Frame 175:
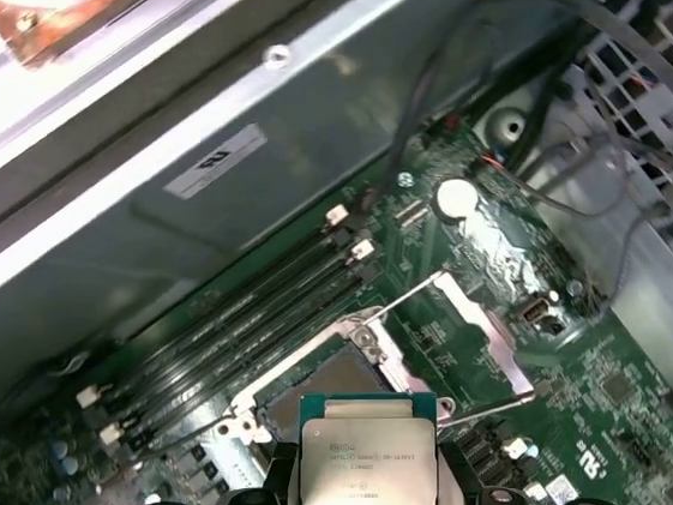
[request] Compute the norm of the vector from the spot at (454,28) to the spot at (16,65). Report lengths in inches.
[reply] The distance is about 10 inches.
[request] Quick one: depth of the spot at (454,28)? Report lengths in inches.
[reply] It's roughly 6 inches from the lens.
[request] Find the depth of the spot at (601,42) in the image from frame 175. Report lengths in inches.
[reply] 8 inches or so.
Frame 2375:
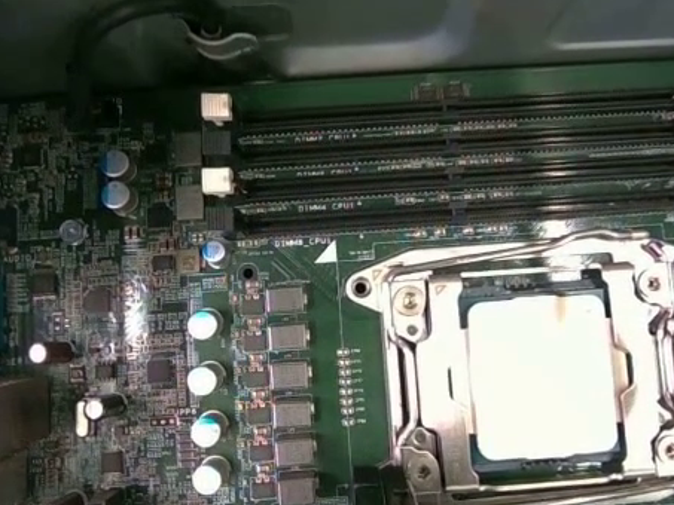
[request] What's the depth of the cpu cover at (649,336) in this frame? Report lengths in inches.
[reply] It's 6 inches away.
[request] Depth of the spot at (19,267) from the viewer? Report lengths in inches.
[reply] 7 inches or so.
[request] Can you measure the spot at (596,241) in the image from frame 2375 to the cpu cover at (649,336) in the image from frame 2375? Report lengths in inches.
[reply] Estimated: 1 inch.
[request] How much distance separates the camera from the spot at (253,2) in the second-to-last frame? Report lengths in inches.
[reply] I'd estimate 4 inches.
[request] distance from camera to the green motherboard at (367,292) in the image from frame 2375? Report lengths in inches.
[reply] Somewhere near 7 inches.
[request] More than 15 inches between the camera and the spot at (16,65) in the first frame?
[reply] No.
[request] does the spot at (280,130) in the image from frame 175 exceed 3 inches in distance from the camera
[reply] Yes.
